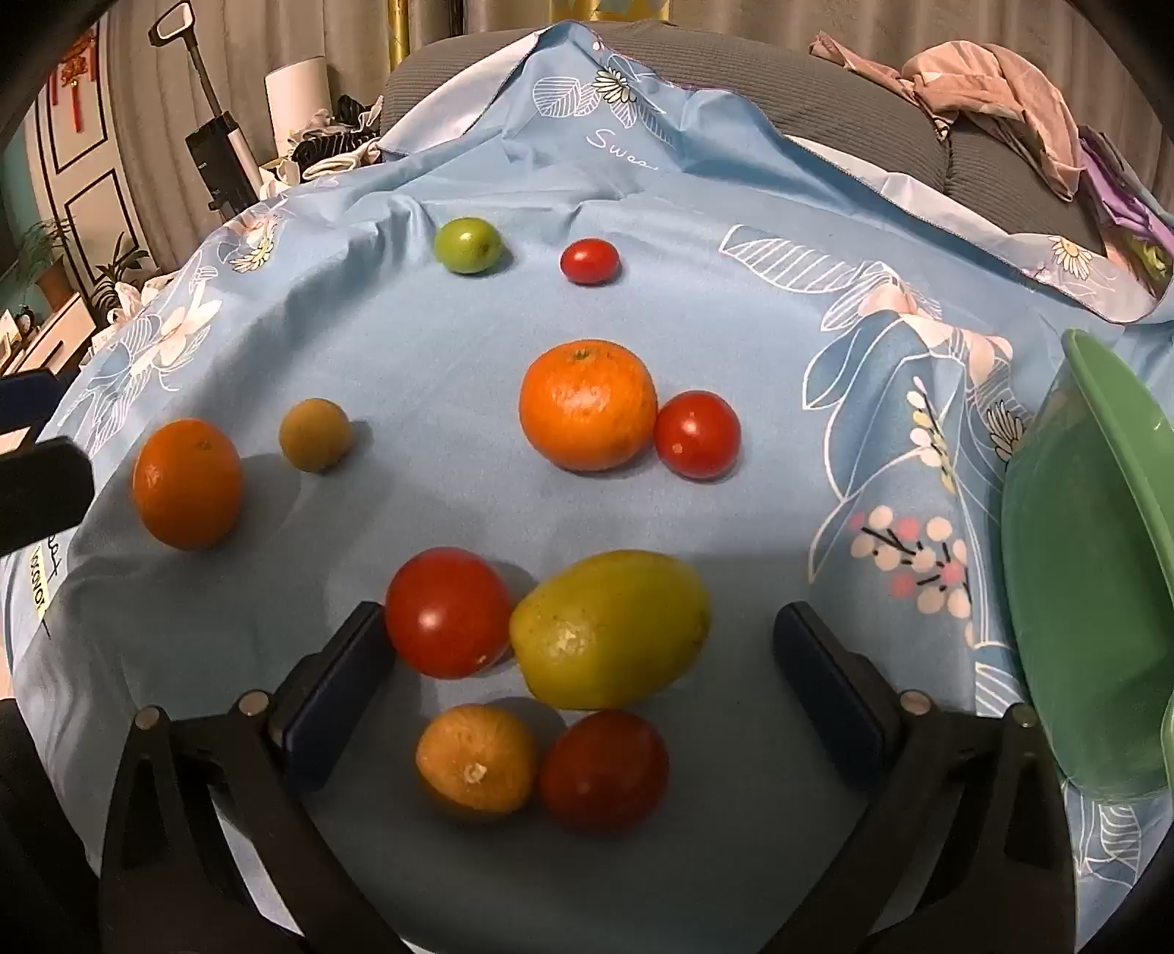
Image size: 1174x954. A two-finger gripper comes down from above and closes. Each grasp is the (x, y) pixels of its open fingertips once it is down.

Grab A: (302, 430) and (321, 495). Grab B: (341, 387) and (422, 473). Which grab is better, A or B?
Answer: A

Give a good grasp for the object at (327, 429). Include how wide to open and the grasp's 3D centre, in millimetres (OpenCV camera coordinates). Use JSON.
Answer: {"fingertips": [[277, 479], [373, 422]], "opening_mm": 42, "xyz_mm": [-94, -10, 140]}

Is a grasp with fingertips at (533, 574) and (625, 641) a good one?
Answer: No

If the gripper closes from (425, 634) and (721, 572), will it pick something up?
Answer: No

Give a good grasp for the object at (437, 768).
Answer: [[381, 759], [721, 602]]

